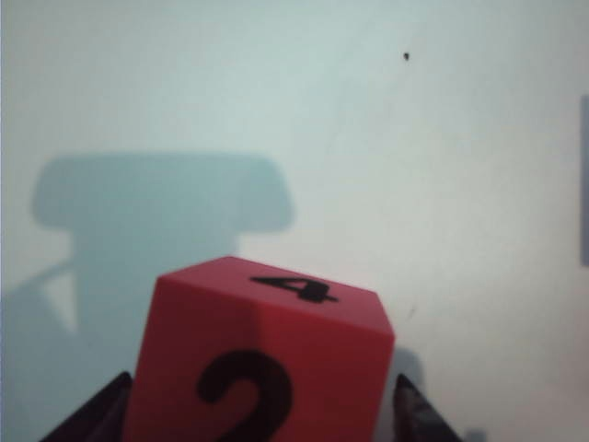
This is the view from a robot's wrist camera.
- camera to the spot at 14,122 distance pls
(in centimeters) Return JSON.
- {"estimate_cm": 14.5}
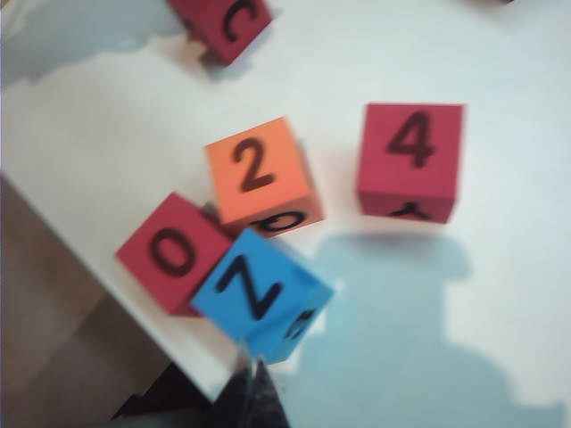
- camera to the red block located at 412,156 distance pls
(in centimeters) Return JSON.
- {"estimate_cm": 20.4}
